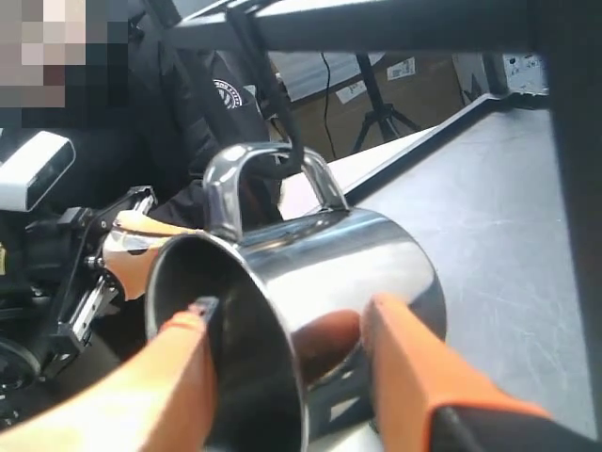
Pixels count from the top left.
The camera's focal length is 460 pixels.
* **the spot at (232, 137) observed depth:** 26.0 centimeters
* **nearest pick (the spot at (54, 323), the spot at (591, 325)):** The spot at (591, 325)
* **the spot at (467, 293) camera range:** 22.0 centimeters
